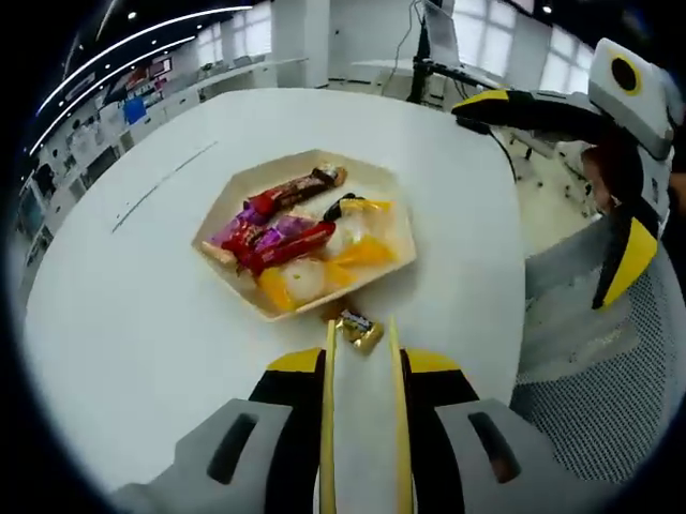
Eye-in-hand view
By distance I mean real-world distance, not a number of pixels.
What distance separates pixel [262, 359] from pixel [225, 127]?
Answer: 53.6 cm
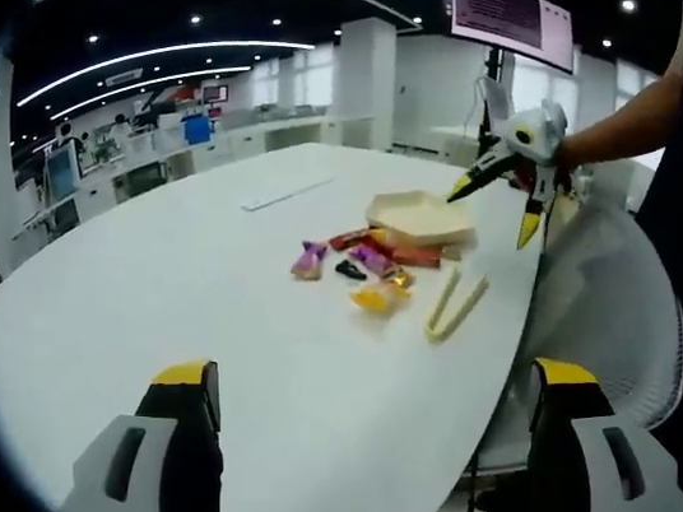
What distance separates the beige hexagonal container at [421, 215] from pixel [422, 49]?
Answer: 518.8 cm
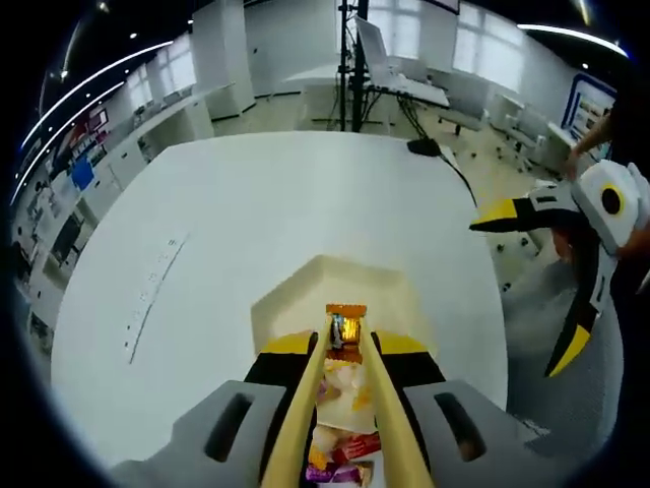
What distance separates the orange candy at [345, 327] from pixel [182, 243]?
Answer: 38.3 cm
